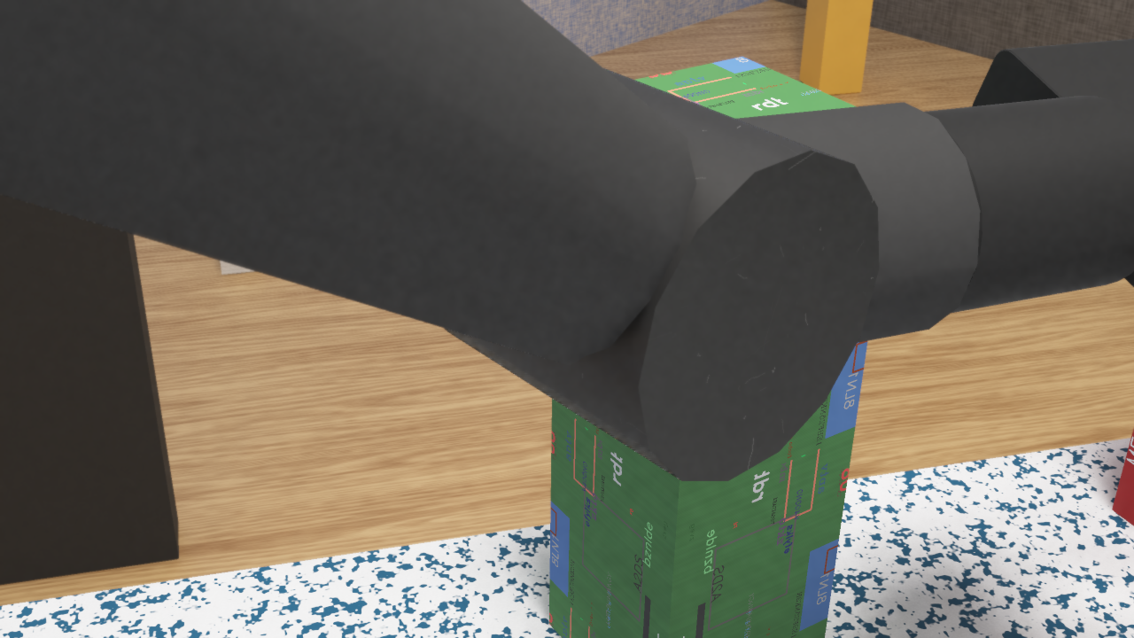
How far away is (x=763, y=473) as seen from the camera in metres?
0.413

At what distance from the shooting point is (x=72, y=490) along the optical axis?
1774mm

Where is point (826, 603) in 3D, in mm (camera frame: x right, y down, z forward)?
(88, 97, 464)

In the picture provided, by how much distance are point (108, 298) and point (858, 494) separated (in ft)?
4.230

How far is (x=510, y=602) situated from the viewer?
0.505 m

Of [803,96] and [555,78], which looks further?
[803,96]

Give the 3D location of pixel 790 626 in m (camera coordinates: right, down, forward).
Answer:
(0.075, 0.104, 0.458)

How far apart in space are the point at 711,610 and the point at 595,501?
50 millimetres

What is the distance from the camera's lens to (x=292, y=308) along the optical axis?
2.489 meters

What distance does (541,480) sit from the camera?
2.044 m

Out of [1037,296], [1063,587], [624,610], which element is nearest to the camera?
[1037,296]

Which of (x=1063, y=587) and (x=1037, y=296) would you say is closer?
(x=1037, y=296)

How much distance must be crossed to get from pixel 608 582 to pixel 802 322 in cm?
20.0

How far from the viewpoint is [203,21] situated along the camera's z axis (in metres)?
0.125

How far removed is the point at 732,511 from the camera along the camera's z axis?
413mm

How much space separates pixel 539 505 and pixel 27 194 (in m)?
1.878

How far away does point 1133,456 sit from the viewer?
0.542m

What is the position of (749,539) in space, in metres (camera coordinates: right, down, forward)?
(0.057, 0.069, 0.424)

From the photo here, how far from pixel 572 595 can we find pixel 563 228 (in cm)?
29.3

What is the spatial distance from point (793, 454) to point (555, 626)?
12.5 cm

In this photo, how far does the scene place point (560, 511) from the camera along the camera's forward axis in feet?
1.518

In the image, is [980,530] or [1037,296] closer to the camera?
[1037,296]

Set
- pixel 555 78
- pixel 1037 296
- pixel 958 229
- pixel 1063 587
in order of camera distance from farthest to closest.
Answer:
1. pixel 1063 587
2. pixel 1037 296
3. pixel 958 229
4. pixel 555 78
